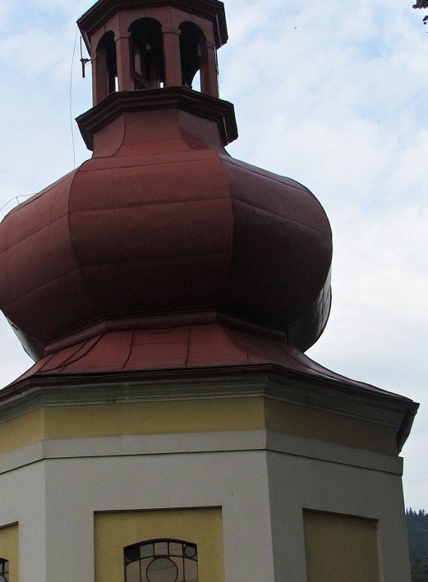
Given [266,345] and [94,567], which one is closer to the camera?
[94,567]

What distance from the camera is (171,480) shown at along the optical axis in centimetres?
1246

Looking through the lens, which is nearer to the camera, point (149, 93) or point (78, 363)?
point (78, 363)

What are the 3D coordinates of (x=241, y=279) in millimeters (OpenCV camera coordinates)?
(351, -145, 14647)

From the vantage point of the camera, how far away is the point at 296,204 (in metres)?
15.5

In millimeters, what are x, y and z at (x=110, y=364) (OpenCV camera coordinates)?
(-1263, 901, 13473)

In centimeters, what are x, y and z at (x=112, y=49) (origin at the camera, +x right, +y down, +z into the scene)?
(-169, -397, 1864)

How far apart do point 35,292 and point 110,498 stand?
3.82 meters

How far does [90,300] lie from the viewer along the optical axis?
1466 cm

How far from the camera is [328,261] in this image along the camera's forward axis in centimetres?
1578

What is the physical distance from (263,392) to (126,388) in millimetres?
1578

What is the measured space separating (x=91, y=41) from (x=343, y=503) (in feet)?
30.1

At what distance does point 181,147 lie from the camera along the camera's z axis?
1604 cm

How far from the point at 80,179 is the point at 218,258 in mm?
2257

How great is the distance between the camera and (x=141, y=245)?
14.4 meters

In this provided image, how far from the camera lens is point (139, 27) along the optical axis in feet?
60.3

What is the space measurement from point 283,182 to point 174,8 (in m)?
4.10

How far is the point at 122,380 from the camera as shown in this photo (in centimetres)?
1276

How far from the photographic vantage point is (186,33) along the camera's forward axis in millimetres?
18395

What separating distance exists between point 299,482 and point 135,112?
6.85m

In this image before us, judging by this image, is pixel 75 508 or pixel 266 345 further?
pixel 266 345
